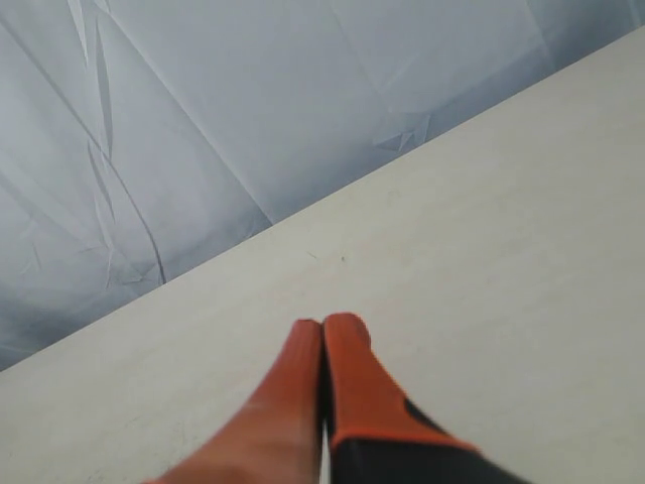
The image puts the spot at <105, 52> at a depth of 24.3 inches.
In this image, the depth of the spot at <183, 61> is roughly 24.7 inches.
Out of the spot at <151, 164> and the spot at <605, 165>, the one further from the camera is the spot at <151, 164>.
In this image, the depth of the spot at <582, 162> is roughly 17.9 inches.
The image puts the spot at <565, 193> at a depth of 17.1 inches.
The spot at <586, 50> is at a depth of 25.3 inches.
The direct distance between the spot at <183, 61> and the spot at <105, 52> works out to 3.7 inches.
